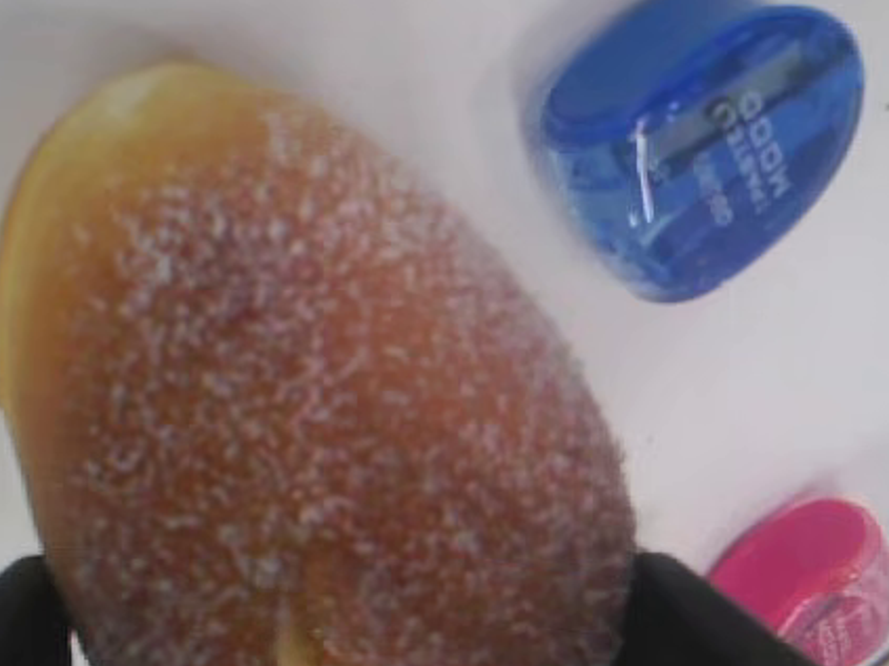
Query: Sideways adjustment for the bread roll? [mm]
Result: 3 mm left.
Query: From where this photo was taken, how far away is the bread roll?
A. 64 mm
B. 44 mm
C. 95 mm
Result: C.
